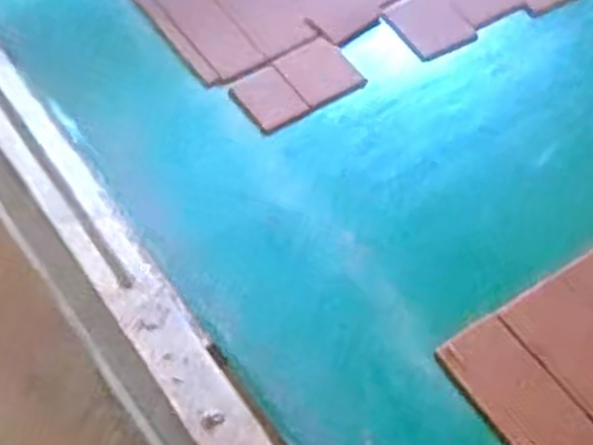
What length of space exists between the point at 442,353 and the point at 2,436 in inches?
37.60

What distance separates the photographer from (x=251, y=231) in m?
0.819

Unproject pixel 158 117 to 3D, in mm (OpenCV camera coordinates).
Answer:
(-140, -106, 864)

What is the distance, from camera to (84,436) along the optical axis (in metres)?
1.426

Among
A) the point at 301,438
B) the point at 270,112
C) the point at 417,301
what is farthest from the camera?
the point at 270,112

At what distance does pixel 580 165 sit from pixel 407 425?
338 mm

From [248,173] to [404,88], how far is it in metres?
0.194

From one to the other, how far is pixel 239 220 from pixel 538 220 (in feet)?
0.938

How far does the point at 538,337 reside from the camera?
78.3 cm

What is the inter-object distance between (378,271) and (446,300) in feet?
0.219

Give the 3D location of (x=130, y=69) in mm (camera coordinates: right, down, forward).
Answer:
(-174, -159, 891)

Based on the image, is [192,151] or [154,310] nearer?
[154,310]

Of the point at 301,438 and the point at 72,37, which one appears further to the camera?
the point at 72,37

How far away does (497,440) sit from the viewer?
0.736 meters

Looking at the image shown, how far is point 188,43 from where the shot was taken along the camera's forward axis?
0.919 m

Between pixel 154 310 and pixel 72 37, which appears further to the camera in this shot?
pixel 72 37

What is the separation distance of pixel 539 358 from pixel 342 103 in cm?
32.0

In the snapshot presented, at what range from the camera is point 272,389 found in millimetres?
727

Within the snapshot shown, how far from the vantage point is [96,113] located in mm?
850

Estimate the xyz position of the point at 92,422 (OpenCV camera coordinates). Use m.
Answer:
(-0.349, 0.342, 1.433)

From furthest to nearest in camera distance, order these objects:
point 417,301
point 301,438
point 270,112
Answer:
point 270,112 > point 417,301 > point 301,438

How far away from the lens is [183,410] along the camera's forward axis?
66.9 cm

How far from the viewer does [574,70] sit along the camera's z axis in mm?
960
